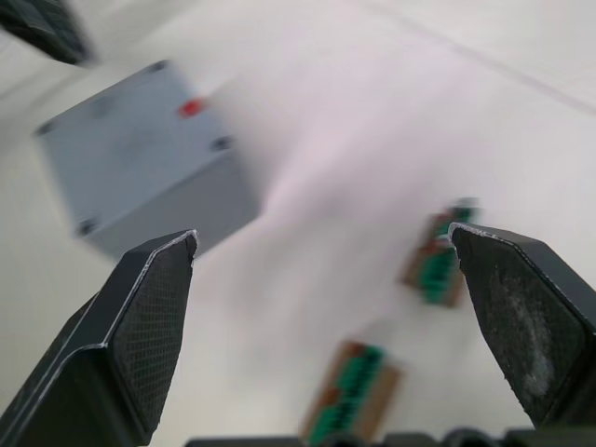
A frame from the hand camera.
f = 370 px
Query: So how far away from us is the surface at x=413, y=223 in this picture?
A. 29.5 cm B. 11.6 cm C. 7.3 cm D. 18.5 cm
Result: D.
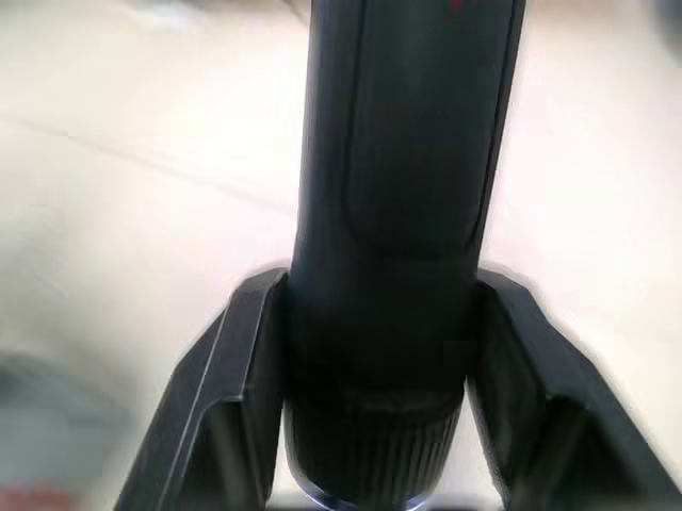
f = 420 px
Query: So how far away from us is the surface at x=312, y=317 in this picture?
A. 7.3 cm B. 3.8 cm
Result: A.
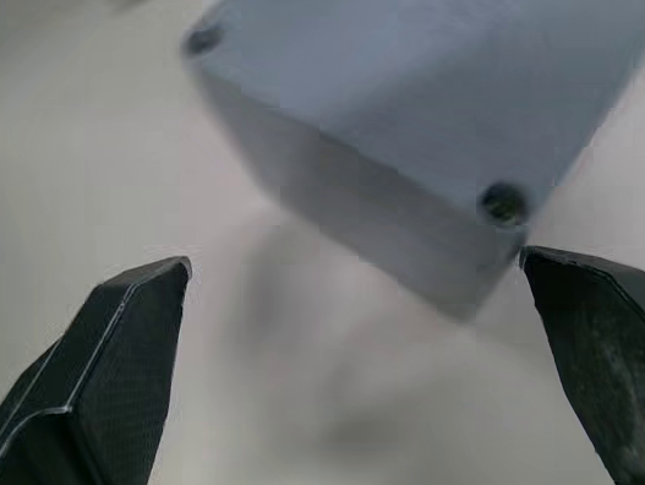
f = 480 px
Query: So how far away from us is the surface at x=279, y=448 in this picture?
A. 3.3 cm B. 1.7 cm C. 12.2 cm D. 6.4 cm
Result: C.
